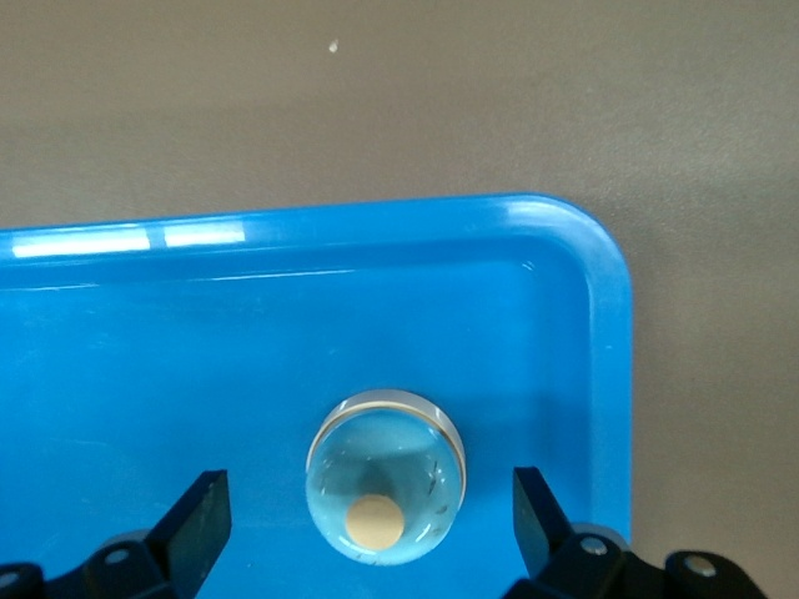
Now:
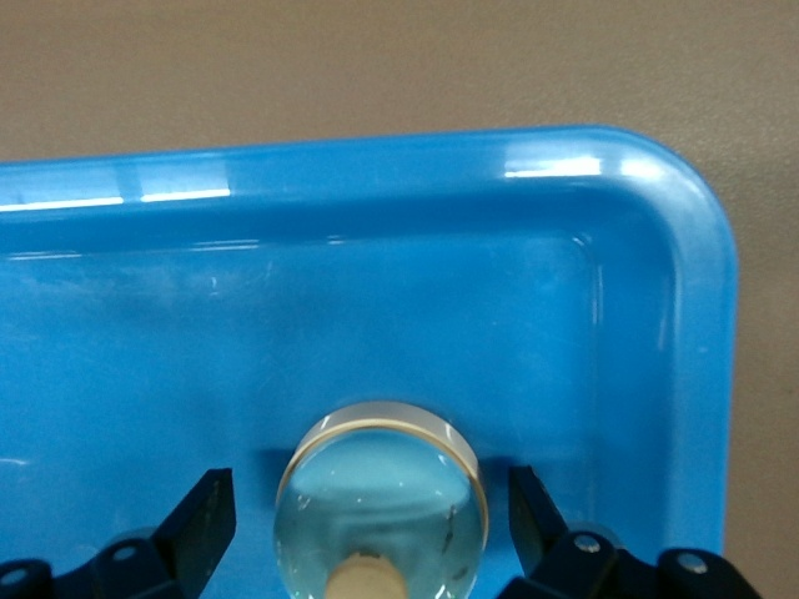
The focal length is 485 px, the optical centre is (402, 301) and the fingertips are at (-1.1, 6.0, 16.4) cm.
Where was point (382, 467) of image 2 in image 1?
[386, 436]
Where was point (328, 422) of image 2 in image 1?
[345, 405]
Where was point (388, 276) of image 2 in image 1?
[385, 295]
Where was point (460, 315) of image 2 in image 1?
[441, 322]
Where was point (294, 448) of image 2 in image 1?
[319, 425]
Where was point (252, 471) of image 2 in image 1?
[286, 443]
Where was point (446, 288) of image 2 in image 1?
[430, 303]
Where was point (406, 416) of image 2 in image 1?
[404, 399]
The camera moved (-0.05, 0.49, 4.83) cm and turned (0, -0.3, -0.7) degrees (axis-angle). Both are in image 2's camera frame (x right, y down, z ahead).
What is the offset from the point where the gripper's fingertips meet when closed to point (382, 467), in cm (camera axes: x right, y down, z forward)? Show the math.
Match in image 1: (386, 436)
Lens distortion: small
Corrected for the turn = (386, 436) rotated by (0, 0.3, 0.7) degrees = (387, 436)
Parallax in y = 436 - 467 = -31 px
Pixels from centre = 436 - 301 = 135 px
Depth = (focal length * move down - pixels from centre * move ahead) / parallax = (485 * 0.49 - 135 * 4.83) / (-31) = (237.65 - 652.05) / (-31) = -414.4 / (-31) = 13.4 cm
Right of the camera = (x - centre x) * depth / focal length = (382 - 402) * 13.4 / 485 = -0.6 cm
Down from the camera = (y - centre y) * depth / focal length = (467 - 301) * 13.4 / 485 = 4.6 cm
Offset = (right, down, depth) - fingertips = (-0.6, 4.6, 13.4) - (-1.1, 6.0, 16.4) = (0.5, -1.4, -3.0) cm
Between the fingers? maybe
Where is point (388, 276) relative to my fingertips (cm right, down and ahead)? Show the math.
Match in image 1: (385, 295)
Lens distortion: small
Corrected for the turn = (385, 295) rotated by (0, 0.3, 0.7) degrees = (388, 295)
Parallax in y = 295 - 276 = 19 px
Pixels from centre = 295 - 301 = -6 px
Depth = (focal length * move down - pixels from centre * move ahead) / parallax = (485 * 0.49 - (-6) * 4.83) / 19 = (237.65 - (-28.98)) / 19 = 266.63 / 19 = 14.0 cm
Right of the camera = (x - centre x) * depth / focal length = (388 - 402) * 14.0 / 485 = -0.4 cm
Down from the camera = (y - centre y) * depth / focal length = (276 - 301) * 14.0 / 485 = -0.7 cm
Offset = (right, down, depth) - fingertips = (-0.4, -0.7, 14.0) - (-1.1, 6.0, 16.4) = (0.7, -6.7, -2.4) cm
Between the fingers? no
